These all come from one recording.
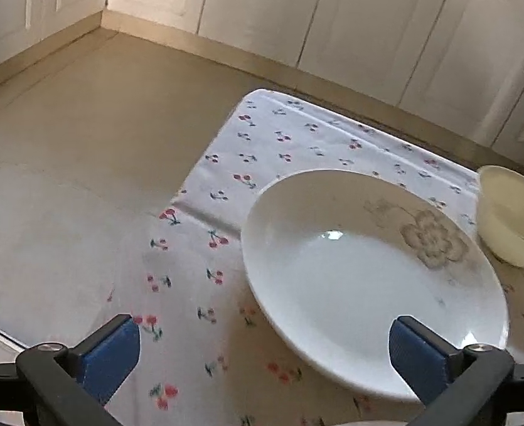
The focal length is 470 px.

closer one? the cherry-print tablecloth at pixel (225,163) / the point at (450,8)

cherry-print tablecloth at pixel (225,163)

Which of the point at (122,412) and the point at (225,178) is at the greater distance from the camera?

point at (225,178)

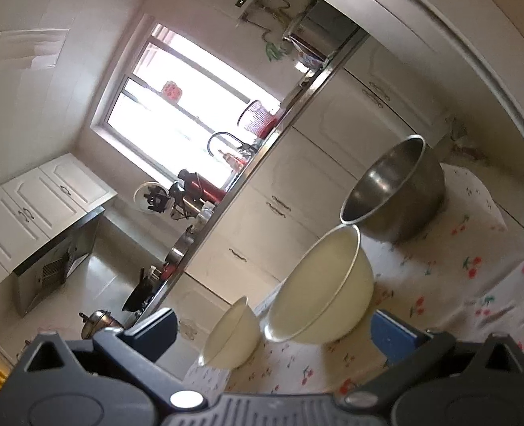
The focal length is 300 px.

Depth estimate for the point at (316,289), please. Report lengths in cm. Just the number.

25.4

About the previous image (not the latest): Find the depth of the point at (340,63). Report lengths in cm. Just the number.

153.2

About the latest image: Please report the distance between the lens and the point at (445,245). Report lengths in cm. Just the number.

16.4

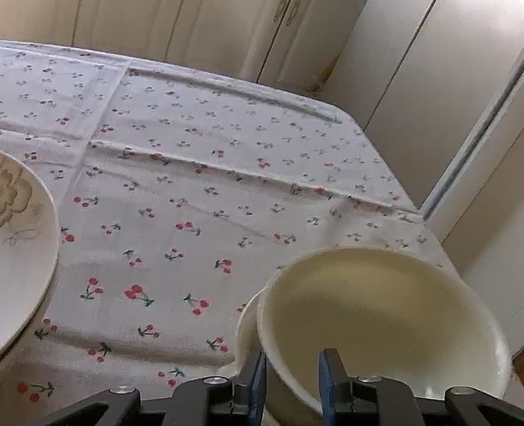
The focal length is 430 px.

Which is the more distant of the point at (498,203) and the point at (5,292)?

point at (498,203)

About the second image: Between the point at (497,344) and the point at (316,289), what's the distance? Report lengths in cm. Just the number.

20.0

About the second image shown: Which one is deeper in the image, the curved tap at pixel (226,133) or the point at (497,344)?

curved tap at pixel (226,133)

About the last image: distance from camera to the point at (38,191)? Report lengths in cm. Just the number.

17.7

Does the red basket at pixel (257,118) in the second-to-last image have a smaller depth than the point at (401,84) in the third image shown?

nope

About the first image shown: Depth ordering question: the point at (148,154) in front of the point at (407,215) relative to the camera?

nope

